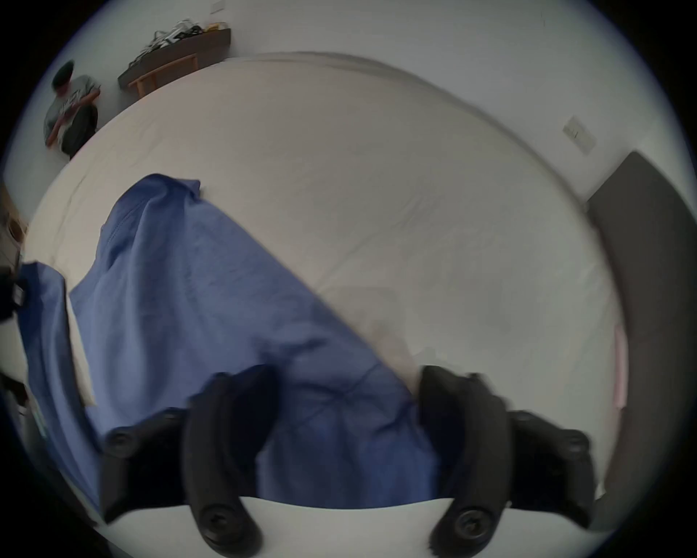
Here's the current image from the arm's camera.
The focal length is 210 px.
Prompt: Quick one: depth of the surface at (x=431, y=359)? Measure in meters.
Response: About 0.111 meters

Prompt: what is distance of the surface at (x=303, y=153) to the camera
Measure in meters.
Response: About 0.173 meters

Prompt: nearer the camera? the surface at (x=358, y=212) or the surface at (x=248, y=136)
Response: The surface at (x=358, y=212)

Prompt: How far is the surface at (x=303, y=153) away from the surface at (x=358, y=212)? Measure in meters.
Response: About 0.091 meters

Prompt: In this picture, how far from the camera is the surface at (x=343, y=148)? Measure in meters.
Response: About 0.186 meters

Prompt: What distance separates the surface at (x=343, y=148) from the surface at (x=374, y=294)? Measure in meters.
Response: About 0.159 meters

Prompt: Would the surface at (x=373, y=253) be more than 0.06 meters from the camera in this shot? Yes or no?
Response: Yes

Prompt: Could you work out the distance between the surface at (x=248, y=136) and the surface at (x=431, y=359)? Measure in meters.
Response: About 0.273 meters

